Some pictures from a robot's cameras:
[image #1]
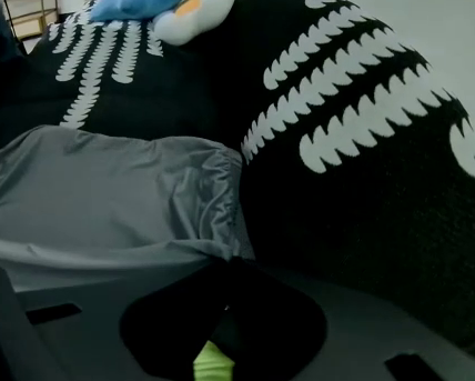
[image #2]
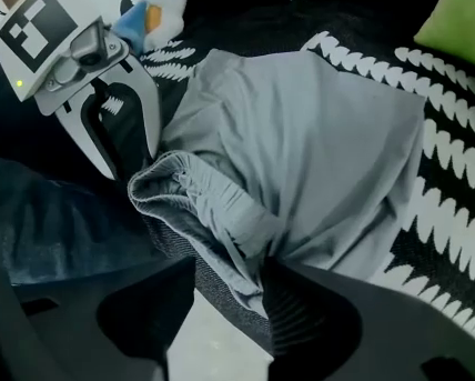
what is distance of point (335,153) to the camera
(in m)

0.123

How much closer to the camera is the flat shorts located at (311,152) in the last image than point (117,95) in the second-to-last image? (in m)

0.107

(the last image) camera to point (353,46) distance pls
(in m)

0.146

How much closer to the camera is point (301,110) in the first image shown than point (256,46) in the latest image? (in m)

0.052

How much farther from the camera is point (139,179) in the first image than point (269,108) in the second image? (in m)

0.039

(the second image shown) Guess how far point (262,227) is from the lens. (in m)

0.117

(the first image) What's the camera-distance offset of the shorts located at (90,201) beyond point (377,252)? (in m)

0.042

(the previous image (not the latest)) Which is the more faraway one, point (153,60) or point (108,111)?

point (153,60)

